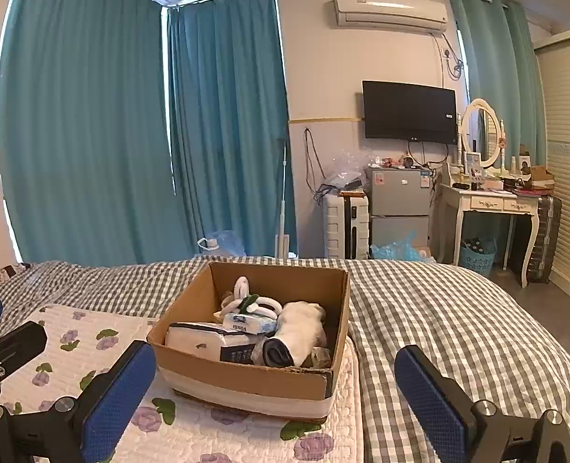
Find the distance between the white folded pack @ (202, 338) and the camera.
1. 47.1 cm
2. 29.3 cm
2
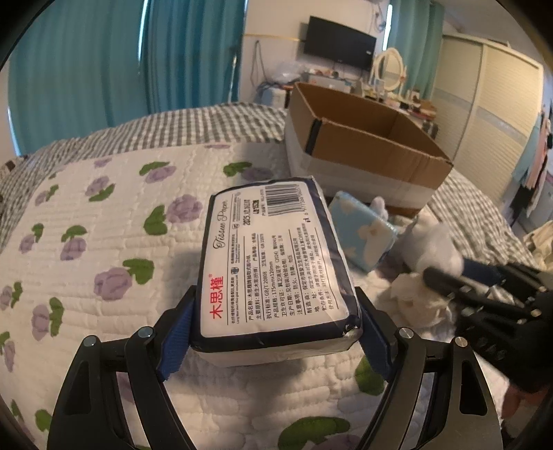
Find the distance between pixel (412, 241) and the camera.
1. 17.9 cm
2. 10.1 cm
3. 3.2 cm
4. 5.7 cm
1
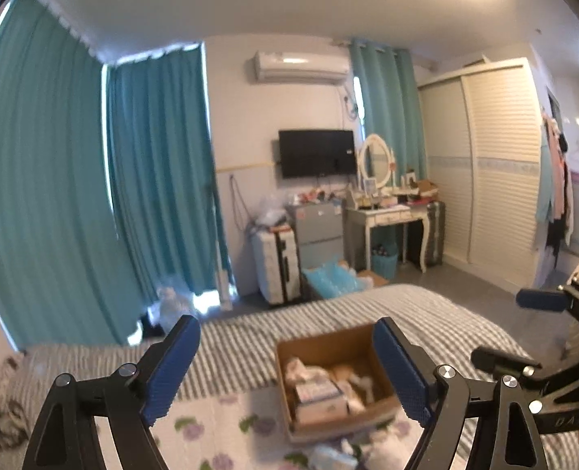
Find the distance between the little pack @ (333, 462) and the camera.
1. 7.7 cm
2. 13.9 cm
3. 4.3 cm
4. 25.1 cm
4
